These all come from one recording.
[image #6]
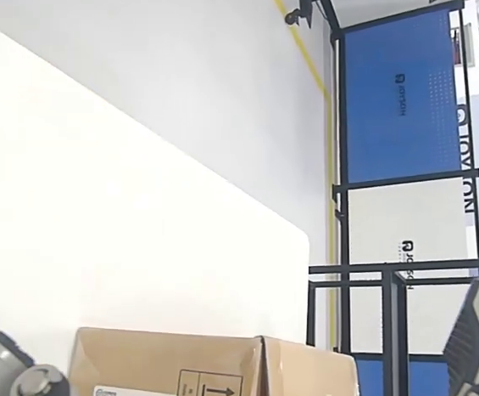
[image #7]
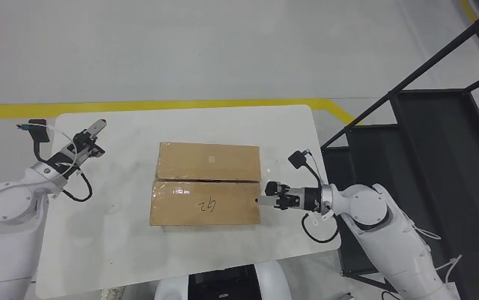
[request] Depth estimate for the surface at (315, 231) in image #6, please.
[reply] 293 centimeters
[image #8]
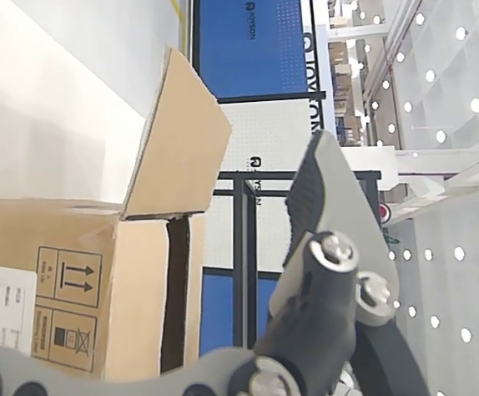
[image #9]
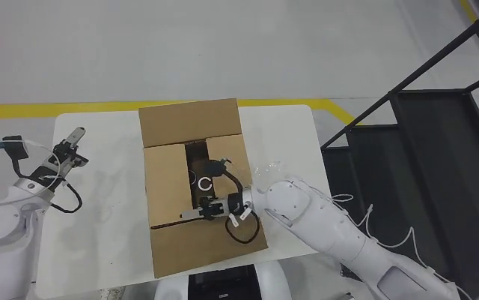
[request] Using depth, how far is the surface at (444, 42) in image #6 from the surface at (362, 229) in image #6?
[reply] 166 centimeters
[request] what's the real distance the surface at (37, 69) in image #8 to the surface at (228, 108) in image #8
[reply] 316 centimeters
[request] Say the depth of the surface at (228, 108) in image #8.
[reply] 349 centimeters
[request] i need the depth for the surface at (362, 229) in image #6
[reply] 328 centimeters
